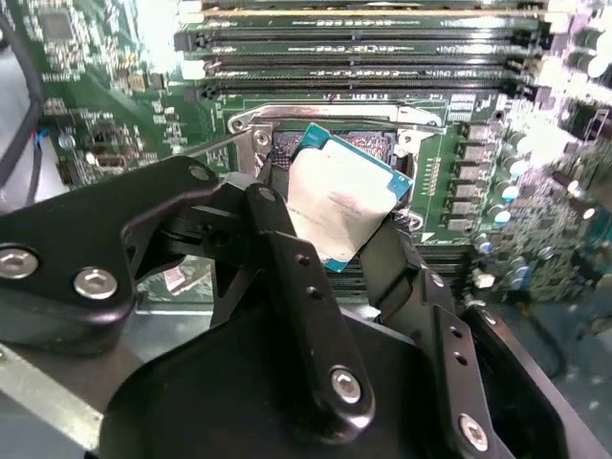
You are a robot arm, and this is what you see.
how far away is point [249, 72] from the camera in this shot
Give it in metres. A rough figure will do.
0.17 metres

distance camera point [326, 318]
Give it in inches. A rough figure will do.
3 inches

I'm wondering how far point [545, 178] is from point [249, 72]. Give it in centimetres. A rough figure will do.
16 centimetres

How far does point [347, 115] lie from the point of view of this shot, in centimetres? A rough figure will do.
18 centimetres

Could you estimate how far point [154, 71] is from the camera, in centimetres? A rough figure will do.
17 centimetres

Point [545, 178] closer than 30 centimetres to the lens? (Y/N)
Y

